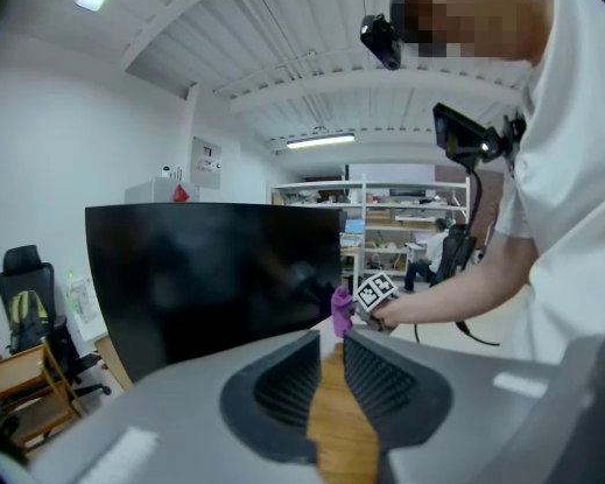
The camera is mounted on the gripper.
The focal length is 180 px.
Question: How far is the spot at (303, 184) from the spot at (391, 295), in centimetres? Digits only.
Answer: 300.6

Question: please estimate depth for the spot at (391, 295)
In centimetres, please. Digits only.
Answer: 42.4

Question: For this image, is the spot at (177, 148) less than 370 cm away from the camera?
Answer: yes

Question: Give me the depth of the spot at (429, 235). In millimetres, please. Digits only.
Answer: 2471

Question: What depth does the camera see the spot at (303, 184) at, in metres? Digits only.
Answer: 3.174

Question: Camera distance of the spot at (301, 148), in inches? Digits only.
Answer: 141.0

